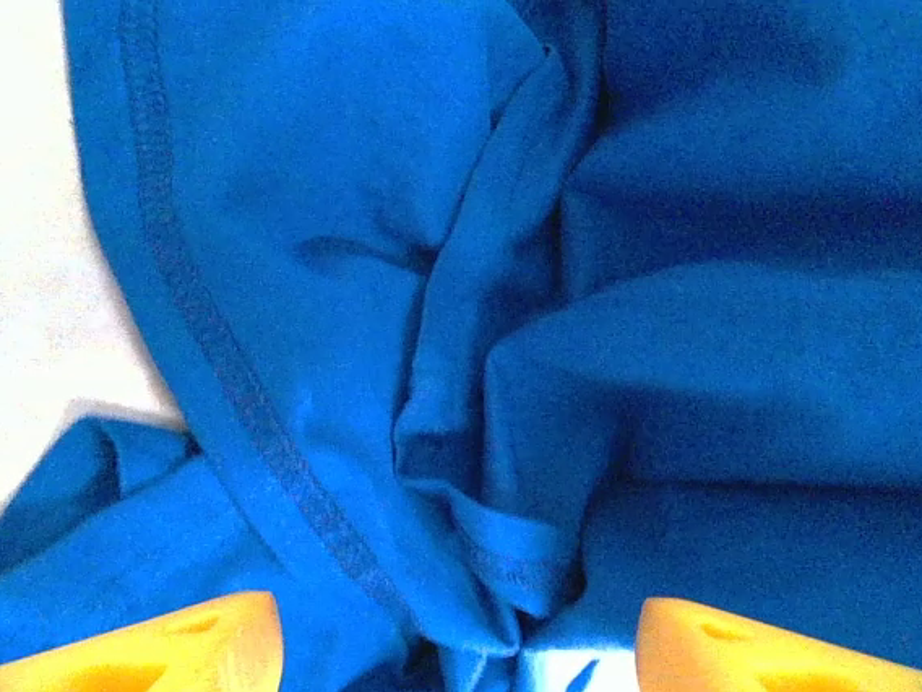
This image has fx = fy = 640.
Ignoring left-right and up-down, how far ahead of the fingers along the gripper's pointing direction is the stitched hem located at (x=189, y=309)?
approximately 5.9 cm
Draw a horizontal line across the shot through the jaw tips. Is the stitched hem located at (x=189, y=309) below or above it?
above
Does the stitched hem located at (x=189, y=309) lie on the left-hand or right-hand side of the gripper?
left
